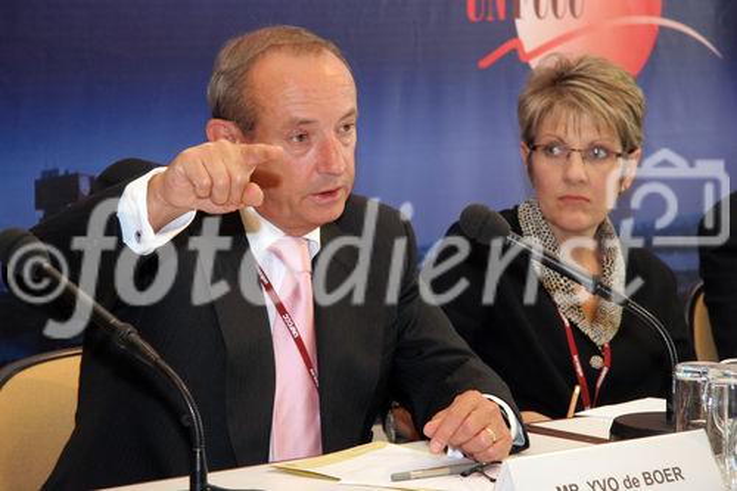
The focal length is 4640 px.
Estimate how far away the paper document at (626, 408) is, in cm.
479.2
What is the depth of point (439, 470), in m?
4.480
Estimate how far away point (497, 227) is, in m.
4.613
